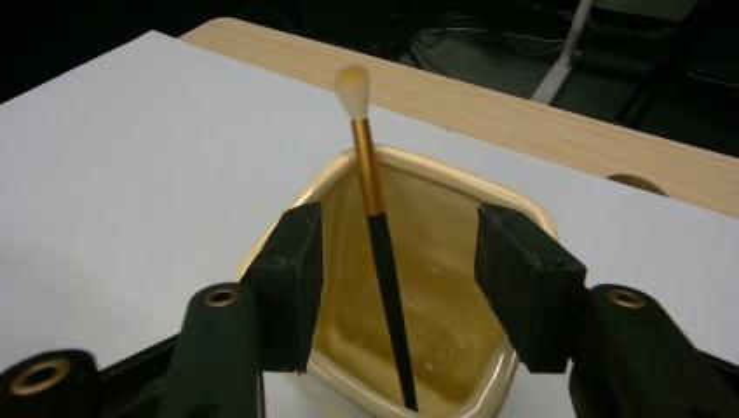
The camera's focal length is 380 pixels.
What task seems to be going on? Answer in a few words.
Picking up or placing a brush
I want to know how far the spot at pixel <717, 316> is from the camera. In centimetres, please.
20.3 cm
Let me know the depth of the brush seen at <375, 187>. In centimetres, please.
13.7 cm
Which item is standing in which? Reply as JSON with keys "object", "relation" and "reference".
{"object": "brush", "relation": "in", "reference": "cream-colored container"}
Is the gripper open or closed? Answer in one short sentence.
The gripper is open.
